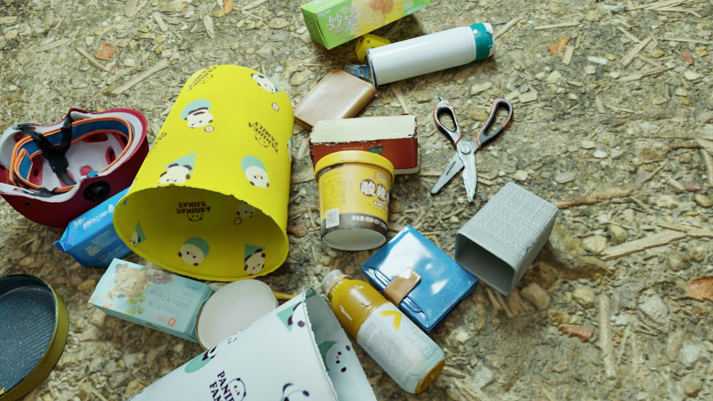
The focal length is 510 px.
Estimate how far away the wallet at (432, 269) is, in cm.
70.5
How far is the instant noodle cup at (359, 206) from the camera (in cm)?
74.1
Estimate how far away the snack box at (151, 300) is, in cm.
74.6
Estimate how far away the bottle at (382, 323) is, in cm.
66.0
